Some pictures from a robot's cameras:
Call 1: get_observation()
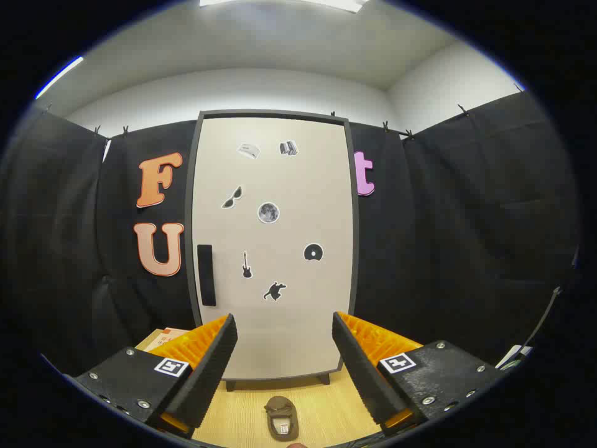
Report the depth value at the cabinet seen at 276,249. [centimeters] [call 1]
Roughly 42.9 cm.
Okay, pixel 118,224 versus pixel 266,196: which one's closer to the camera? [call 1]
Pixel 266,196.
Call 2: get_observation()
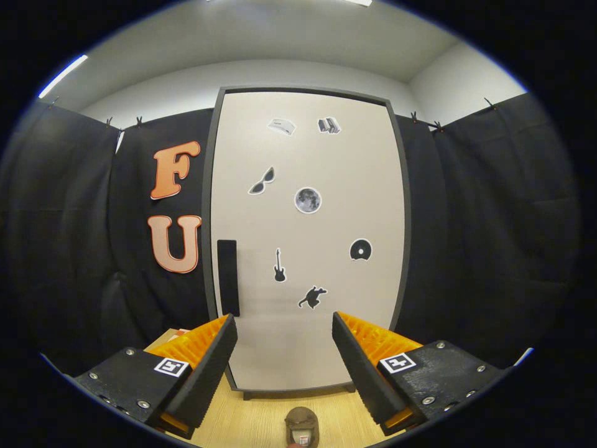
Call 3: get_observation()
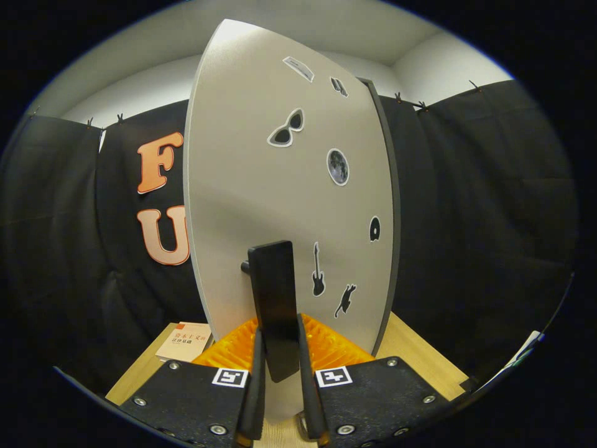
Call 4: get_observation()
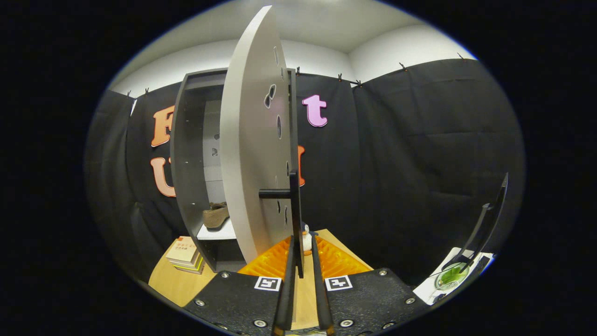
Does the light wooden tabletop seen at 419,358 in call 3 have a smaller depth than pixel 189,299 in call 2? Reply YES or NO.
YES.
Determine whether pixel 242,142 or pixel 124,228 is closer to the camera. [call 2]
Pixel 242,142.
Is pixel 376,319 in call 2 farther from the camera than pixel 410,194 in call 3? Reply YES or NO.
NO.
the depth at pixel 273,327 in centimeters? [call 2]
Roughly 32.8 cm.
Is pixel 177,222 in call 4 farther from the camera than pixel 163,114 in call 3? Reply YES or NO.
NO.
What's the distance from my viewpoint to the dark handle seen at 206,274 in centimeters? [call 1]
Roughly 37.4 cm.
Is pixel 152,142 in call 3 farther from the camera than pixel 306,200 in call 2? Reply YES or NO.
YES.
